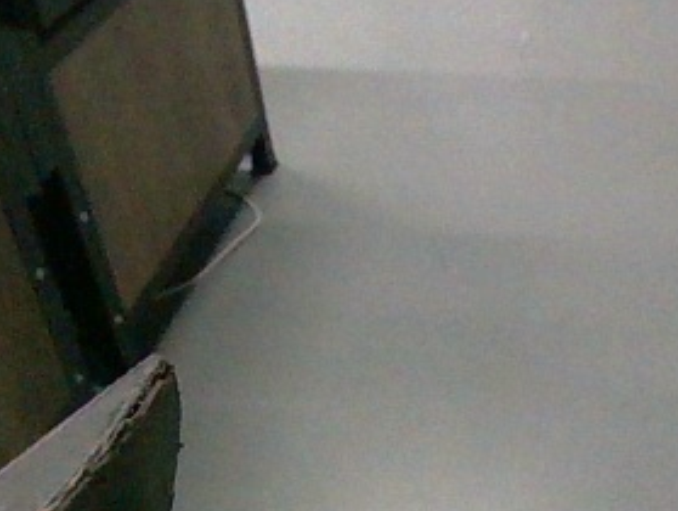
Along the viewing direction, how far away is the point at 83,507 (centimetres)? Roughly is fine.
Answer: approx. 9 centimetres
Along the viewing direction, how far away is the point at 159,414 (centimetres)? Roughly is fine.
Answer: approx. 10 centimetres
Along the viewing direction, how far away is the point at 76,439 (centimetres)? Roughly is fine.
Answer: approx. 9 centimetres
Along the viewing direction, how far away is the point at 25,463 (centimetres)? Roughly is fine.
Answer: approx. 9 centimetres
